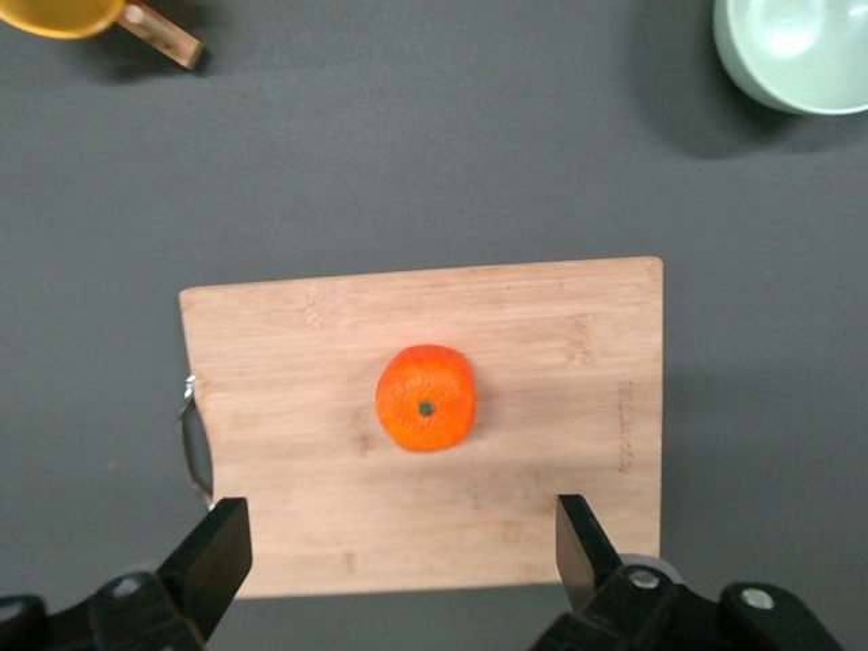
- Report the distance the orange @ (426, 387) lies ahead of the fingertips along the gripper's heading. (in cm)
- Still 15.2 cm.
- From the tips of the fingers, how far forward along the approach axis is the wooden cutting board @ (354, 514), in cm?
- Looks like 21.8 cm.
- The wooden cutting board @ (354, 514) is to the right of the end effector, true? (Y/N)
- N
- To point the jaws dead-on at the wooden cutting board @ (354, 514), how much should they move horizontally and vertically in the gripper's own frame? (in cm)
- Shift 5.2 cm left and 9.3 cm down.
